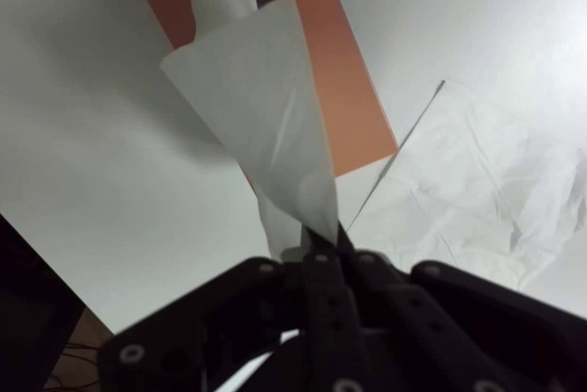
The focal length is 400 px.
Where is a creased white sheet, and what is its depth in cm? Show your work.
Position in the image: (481, 202)
Endpoints: (396, 159), (562, 245)
Apparent size = √((562 − 396)² + (245 − 159)²) = 187 px
True size ≈ 21.1 cm
Depth = focal length × true size / apparent size = 400 × 21.1 / 187 = 45.1 cm
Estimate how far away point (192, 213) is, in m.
0.489
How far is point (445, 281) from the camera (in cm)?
11.5
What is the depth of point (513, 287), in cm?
47.3
